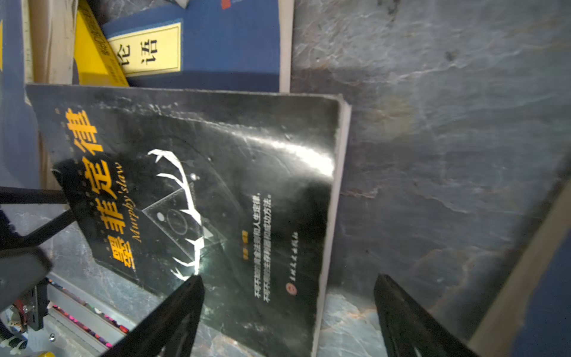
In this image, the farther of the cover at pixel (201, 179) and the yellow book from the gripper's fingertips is the yellow book.
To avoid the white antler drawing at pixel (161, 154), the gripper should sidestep right.
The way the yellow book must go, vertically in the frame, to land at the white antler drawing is down.
